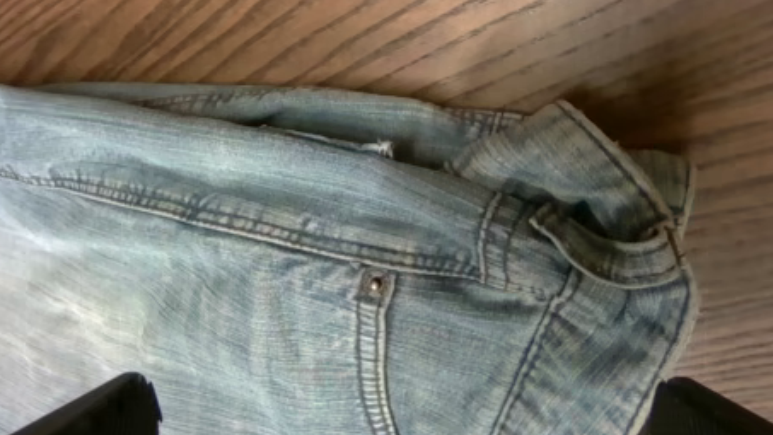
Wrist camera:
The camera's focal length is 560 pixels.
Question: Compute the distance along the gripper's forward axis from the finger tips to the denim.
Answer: approx. 10.6 centimeters

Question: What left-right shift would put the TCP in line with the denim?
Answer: 0.9 centimeters left

